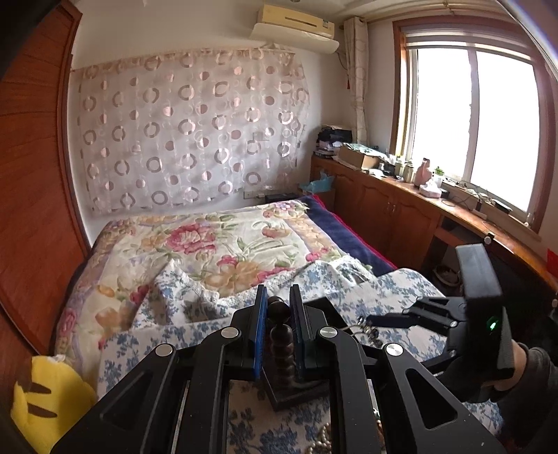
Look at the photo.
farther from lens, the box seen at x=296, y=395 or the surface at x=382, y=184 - the surface at x=382, y=184
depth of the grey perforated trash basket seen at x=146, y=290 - not in this picture
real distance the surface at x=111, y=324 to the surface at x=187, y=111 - 1.74 m
